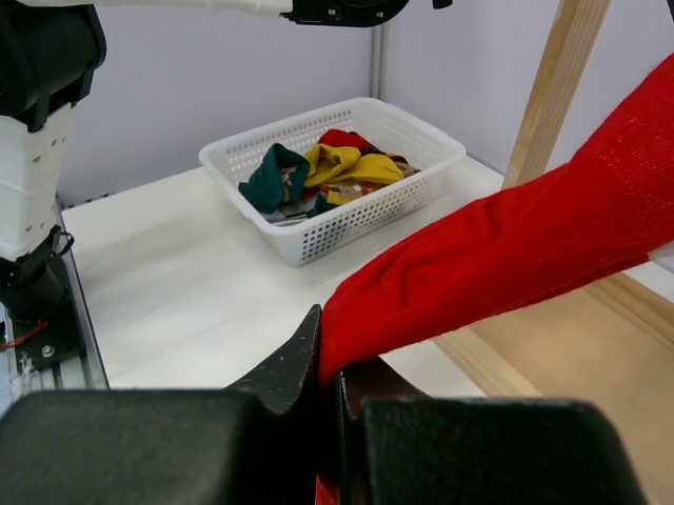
> Which of the two, the spot at (x=421, y=316) or the spot at (x=322, y=275), is further from the camera?
Options: the spot at (x=322, y=275) | the spot at (x=421, y=316)
the spot at (x=322, y=275)
> At what distance from the camera does the red sock located at (x=506, y=254) appear?
Options: 8cm | 12cm | 6cm
8cm
> Estimate, in the real 3D scene, the distance from the spot at (x=322, y=275) to the red sock located at (x=506, y=254).
Options: 50cm | 86cm
50cm
> the camera and the spot at (x=42, y=206) more than 20cm apart?
Options: Yes | No
Yes
> I want to know how far the spot at (x=280, y=328) is from the camera.
Options: 92cm | 29cm | 52cm | 16cm
52cm
> Please report the distance between the lens and the spot at (x=39, y=379).
Options: 85cm | 47cm
47cm
